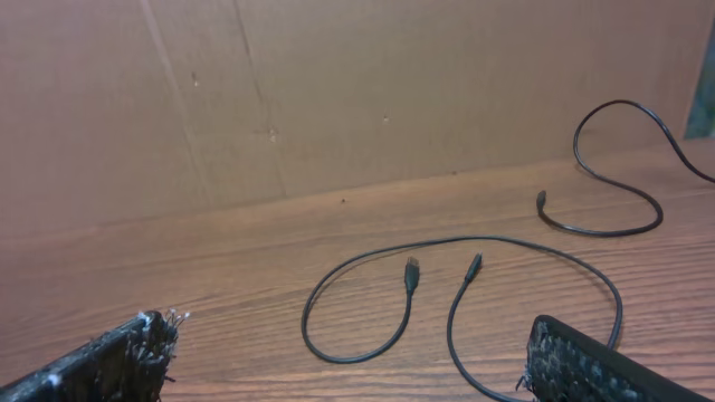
how far r the fingers from the small plug at <413, 264>
Around 31.9 centimetres

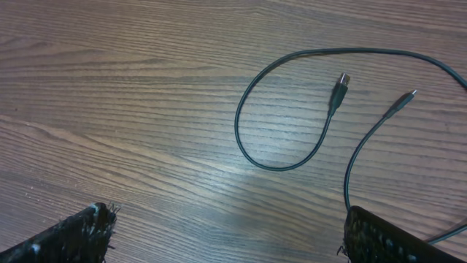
how far r the fingers from the small plug at <404, 99>
Around 26.8 centimetres

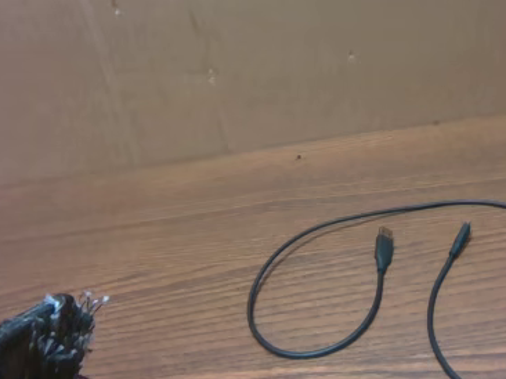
how far r the fingers from the small plug at <386, 235>
Around 32.5 centimetres

